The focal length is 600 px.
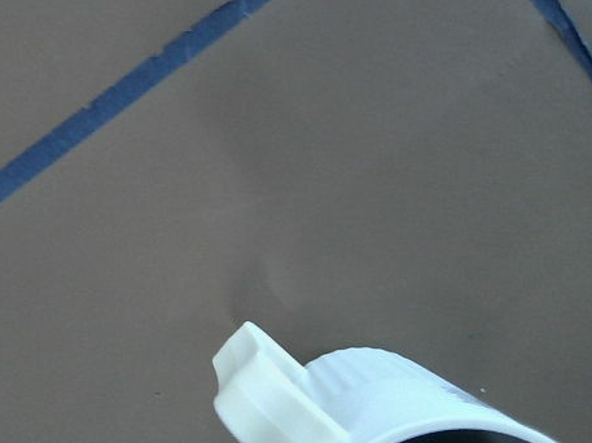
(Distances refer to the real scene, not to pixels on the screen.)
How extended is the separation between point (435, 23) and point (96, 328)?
0.582 ft

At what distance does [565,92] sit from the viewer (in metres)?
0.250

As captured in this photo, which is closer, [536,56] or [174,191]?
[174,191]

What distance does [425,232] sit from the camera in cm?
24.1

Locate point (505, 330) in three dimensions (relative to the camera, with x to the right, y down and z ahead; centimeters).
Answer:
(8.4, 4.4, 24.5)

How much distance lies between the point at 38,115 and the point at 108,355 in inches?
3.67

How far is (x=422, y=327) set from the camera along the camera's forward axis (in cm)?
24.1

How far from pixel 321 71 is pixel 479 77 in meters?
0.064

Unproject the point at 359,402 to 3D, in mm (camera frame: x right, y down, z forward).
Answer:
(18, 51, 170)

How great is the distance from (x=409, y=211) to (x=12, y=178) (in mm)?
152

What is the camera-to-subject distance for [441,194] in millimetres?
242

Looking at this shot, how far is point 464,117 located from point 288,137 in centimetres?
7.2

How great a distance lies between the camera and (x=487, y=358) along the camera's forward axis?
0.801 feet

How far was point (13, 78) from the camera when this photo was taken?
220 mm

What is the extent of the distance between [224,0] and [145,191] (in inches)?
3.12

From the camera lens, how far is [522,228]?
0.247 meters

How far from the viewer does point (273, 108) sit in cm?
23.3

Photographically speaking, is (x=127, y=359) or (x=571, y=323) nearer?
(x=127, y=359)

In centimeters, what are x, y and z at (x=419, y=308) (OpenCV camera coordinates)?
(4.9, 3.5, 24.0)

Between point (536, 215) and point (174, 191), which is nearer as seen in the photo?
point (174, 191)

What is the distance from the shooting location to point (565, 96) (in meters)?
0.250
